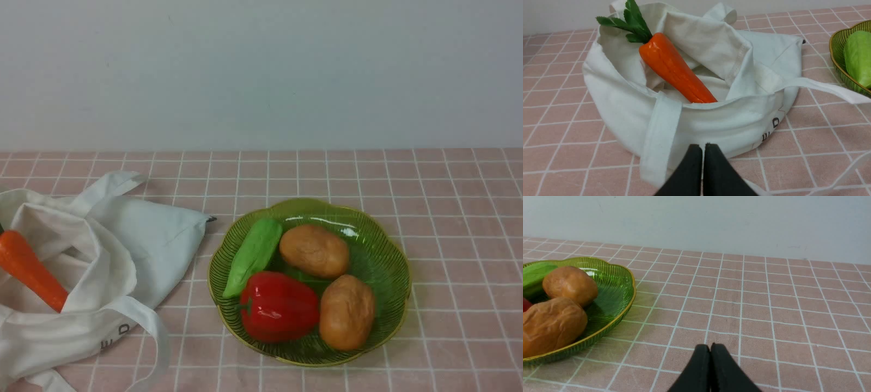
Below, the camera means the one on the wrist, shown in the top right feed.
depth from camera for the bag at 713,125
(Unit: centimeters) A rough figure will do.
25cm
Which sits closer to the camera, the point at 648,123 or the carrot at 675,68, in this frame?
The point at 648,123
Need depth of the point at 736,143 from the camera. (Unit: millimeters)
258mm
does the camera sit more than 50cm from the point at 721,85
Nope
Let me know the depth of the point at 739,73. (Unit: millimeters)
273mm
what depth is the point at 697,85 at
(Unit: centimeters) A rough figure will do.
29cm
